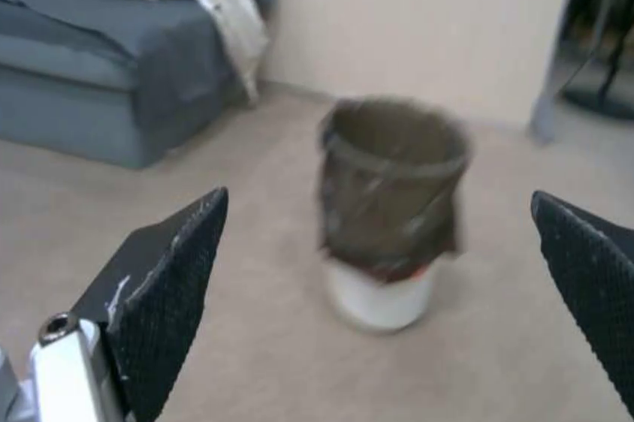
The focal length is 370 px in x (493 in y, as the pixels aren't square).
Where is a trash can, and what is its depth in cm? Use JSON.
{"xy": [372, 183], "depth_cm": 53.0}
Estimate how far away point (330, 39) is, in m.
1.495
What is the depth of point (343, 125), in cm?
68.1
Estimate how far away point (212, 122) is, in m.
1.231
